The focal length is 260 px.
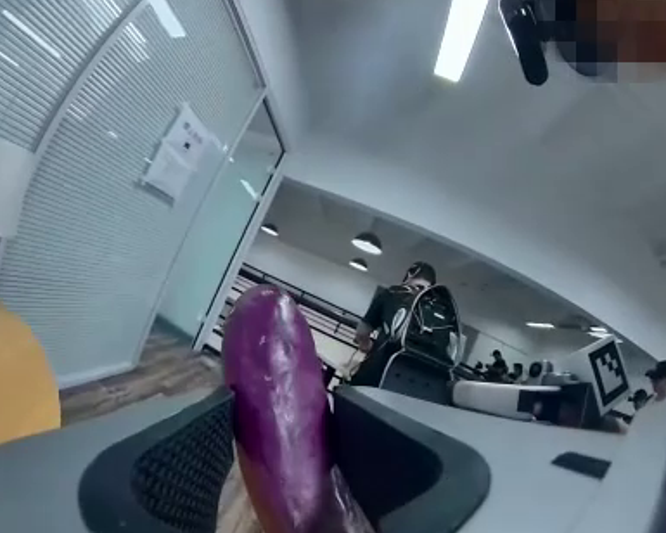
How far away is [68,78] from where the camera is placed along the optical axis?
0.495 metres

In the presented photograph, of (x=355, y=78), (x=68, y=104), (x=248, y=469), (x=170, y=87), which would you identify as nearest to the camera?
(x=248, y=469)

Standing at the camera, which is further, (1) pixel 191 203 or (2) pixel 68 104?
(1) pixel 191 203

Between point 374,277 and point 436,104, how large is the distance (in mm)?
2851

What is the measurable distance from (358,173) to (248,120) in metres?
1.345

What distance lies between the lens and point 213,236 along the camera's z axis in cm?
199.4

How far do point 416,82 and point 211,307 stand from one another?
2801 mm

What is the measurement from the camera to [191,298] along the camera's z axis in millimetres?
2059

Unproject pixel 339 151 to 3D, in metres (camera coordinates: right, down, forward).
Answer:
(0.103, -1.252, 2.740)

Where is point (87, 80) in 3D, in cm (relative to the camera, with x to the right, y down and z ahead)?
(-85.7, -69.6, 56.6)

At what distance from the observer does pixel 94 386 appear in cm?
107.1

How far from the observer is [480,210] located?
2.679 meters

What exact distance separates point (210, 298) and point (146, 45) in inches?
83.98

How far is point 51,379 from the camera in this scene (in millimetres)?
290

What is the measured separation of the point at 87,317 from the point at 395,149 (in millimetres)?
3063

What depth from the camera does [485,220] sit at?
2.664 m

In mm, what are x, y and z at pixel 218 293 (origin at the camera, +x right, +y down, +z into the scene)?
(-1121, 274, 2416)

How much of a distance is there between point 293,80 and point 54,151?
2021 mm

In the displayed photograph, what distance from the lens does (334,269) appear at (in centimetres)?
451.8

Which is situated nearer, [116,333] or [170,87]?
[170,87]

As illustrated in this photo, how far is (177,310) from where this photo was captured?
76.12 inches

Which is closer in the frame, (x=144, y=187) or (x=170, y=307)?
(x=144, y=187)

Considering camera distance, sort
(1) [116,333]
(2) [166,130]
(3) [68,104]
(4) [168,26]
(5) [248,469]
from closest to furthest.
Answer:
(5) [248,469], (3) [68,104], (4) [168,26], (2) [166,130], (1) [116,333]
